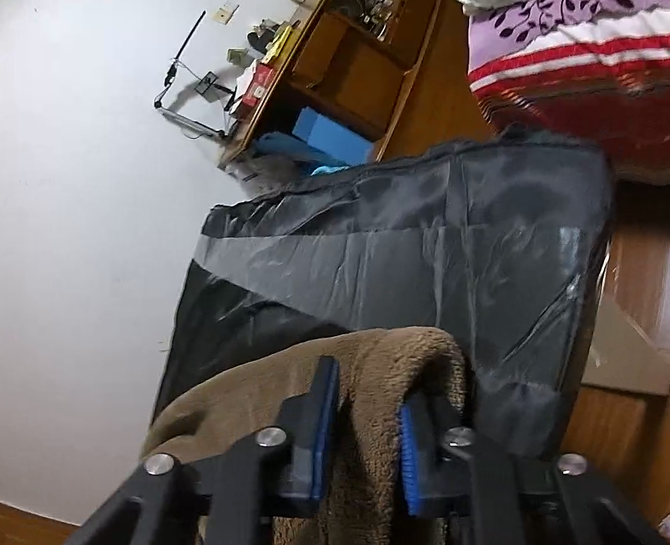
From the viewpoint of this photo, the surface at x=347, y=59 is 1.35 meters away.
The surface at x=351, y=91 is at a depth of 1.38 meters.
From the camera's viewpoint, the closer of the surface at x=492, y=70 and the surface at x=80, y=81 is the surface at x=492, y=70.
